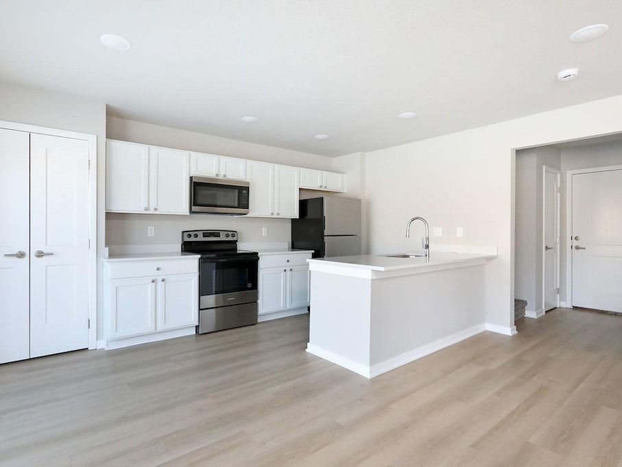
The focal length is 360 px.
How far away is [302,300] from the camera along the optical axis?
187 inches

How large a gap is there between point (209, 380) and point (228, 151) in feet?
9.67

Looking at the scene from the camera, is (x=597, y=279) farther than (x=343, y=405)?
Yes

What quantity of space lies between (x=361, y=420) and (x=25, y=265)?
2.94m

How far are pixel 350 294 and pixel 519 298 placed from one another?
125 inches

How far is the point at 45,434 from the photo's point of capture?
193cm

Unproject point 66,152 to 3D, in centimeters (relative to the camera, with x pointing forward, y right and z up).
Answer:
(310, -218, 72)

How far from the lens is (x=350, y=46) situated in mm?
2312

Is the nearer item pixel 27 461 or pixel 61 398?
pixel 27 461

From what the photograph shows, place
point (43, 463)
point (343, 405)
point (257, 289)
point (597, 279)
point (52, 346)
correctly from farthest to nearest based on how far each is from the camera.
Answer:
point (597, 279) → point (257, 289) → point (52, 346) → point (343, 405) → point (43, 463)

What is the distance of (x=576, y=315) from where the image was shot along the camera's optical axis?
490 cm

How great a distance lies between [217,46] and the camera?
229 cm

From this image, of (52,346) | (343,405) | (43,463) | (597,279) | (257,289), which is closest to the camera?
(43,463)

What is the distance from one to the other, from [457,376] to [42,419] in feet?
9.38

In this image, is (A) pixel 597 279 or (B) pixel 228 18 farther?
(A) pixel 597 279

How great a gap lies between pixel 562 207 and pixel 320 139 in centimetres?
373

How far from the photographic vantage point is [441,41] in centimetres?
226

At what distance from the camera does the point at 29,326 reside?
2949 millimetres

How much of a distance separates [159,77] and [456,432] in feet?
10.3

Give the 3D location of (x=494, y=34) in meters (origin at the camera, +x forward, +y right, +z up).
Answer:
(2.18, 1.09, 1.19)

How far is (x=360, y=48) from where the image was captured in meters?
2.34

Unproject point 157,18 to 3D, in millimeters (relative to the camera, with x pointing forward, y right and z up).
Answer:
(1977, -868, 1207)

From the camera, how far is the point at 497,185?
401 centimetres
